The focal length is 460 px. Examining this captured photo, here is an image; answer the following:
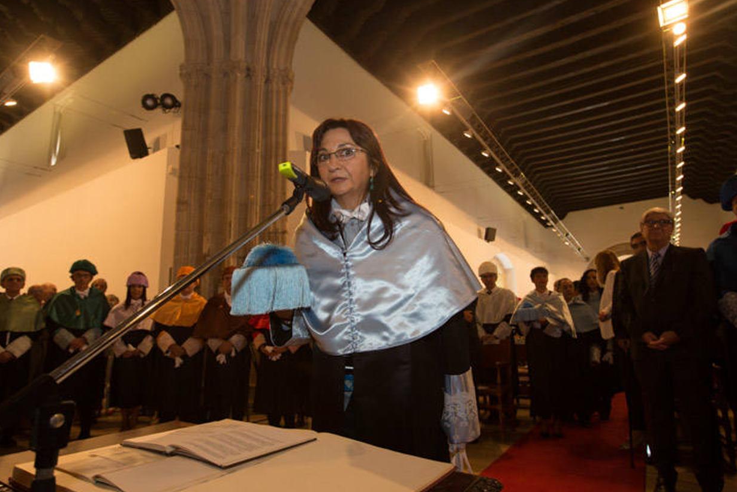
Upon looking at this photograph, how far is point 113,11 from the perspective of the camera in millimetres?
8062

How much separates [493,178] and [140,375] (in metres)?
12.3

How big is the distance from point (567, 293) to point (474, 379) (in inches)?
88.5

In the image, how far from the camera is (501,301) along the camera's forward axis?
236 inches

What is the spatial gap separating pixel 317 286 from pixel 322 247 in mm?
124

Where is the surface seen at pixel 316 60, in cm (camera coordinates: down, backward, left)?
(-306, -758, 86)

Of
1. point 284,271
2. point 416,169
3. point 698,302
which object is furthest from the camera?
point 416,169

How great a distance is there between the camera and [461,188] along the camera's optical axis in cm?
1206

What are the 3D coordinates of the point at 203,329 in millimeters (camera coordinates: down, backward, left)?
(846, -4577, 1670)

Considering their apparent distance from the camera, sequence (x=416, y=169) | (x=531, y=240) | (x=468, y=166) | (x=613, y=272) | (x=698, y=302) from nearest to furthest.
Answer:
(x=698, y=302) < (x=613, y=272) < (x=416, y=169) < (x=468, y=166) < (x=531, y=240)

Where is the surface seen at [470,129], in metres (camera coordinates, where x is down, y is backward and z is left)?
(-2.53, -10.11, -2.21)

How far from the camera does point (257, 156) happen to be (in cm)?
577

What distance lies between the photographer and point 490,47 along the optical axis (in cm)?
835

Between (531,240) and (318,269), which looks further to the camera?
(531,240)

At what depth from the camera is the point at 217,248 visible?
18.4ft

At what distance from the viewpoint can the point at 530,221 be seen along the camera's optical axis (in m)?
17.9

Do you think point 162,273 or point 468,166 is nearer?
point 162,273

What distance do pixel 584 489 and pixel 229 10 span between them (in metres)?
6.42

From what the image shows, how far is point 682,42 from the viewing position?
706cm

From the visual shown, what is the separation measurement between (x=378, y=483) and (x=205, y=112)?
5.92 metres

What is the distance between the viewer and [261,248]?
1.35 m

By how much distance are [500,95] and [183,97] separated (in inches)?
265

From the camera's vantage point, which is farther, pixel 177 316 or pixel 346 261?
pixel 177 316
